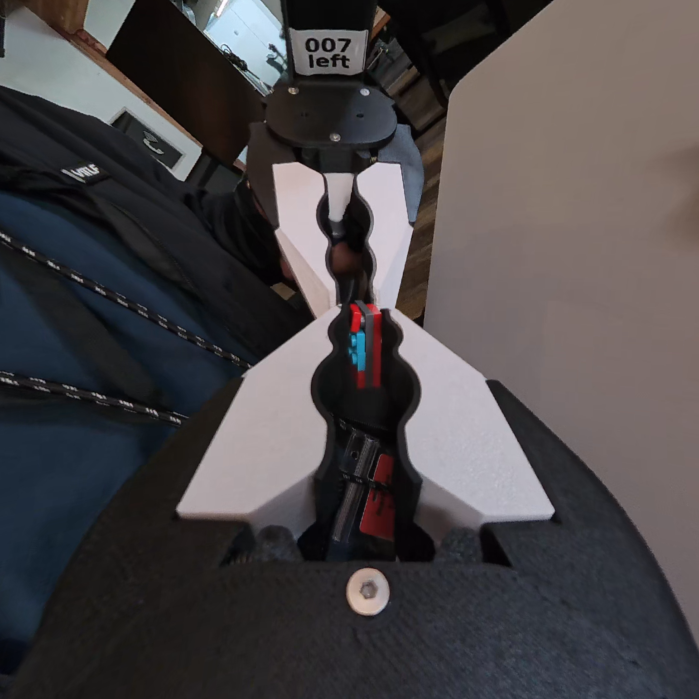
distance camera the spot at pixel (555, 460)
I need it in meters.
around 0.073 m
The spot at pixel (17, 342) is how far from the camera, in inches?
around 7.7 in
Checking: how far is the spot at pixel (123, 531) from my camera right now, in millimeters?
around 63 mm
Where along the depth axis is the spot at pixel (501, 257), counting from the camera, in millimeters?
around 238 mm
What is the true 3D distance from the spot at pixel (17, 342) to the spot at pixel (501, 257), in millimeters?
around 281 mm
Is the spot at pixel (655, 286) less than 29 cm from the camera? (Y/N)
Y
